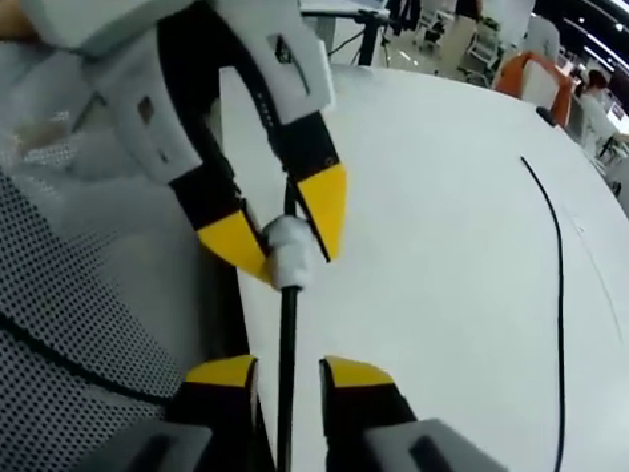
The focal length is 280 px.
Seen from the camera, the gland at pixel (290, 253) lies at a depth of 12 centimetres.
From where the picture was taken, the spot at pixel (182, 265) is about 22 centimetres away.
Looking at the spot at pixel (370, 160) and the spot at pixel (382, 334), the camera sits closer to the spot at pixel (382, 334).
